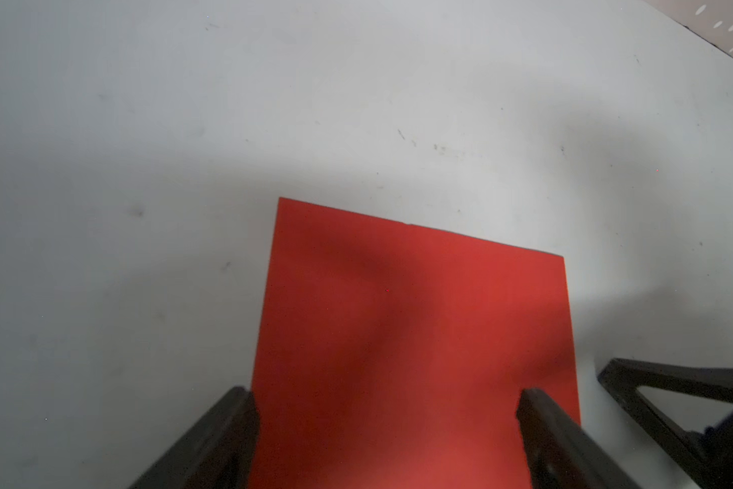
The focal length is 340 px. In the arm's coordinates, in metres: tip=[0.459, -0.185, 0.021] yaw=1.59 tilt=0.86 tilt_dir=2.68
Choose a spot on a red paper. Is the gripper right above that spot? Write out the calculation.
Red paper: pixel (406, 334)
Where the gripper would land: (363, 390)
Error right in the image: about 0.017 m
Error up in the image: about 0.016 m
Image right, in the arm's axes = (cos(yaw), sin(yaw)) = (cos(1.59), sin(1.59)) = (-0.019, 1.000)
Image up, in the arm's axes = (-sin(yaw), cos(yaw)) = (-1.000, -0.019)
Move = error right * image right + error up * image up = 0.017 * (-0.019, 1.000) + 0.016 * (-1.000, -0.019) = (-0.016, 0.017) m
Goal = tip + move = (0.459, -0.185) + (-0.016, 0.017) = (0.443, -0.168) m
Distance to move = sqrt((-0.016)^2 + 0.017^2) = 0.023 m
Lined up (within 0.02 m)? 0.023 >= 0.02, so no
